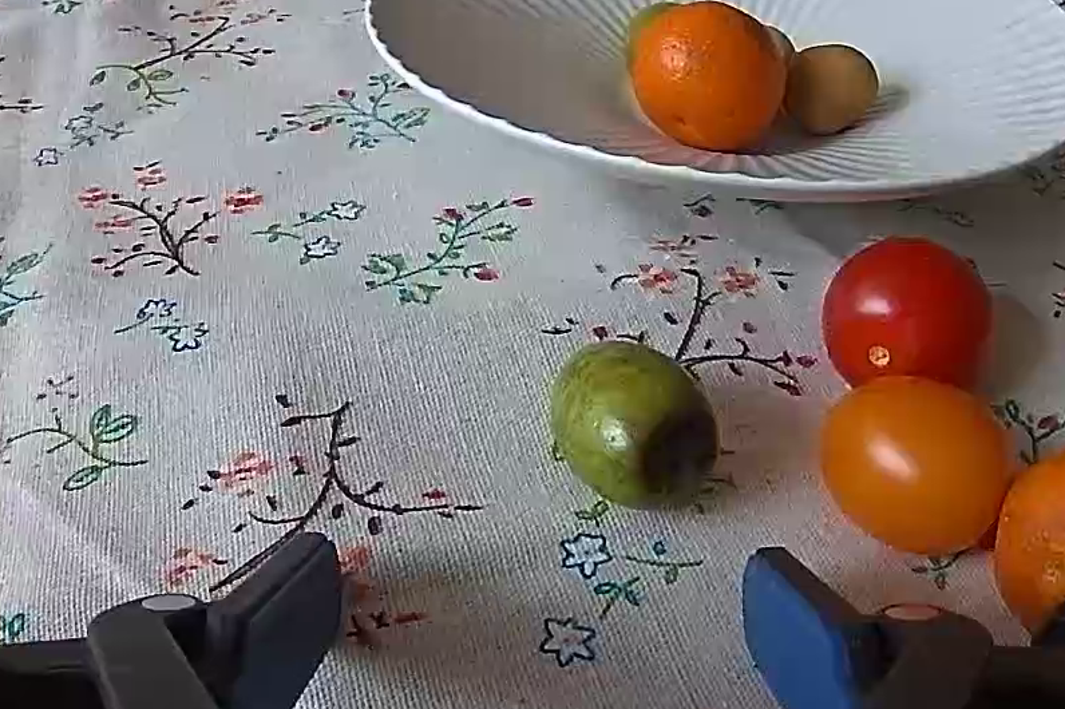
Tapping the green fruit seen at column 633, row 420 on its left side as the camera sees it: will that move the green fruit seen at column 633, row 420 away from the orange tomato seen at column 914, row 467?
No
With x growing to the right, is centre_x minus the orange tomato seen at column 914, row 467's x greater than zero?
No
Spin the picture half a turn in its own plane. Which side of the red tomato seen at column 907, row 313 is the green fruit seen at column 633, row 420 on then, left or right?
Right
